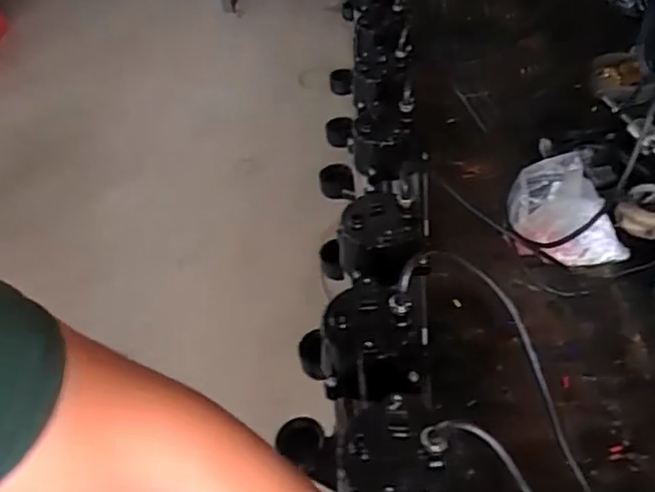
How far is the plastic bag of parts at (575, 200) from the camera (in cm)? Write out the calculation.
Edges: (545, 159), (587, 267)
Actual size ≈ 16.5 cm
Apparent size = √((587 − 545)² + (267 − 159)²) = 116 px
Focal length ≈ 650 px
Depth = focal length × actual size ÷ apparent size = 650 × 16.5 ÷ 116 = 92.5 cm
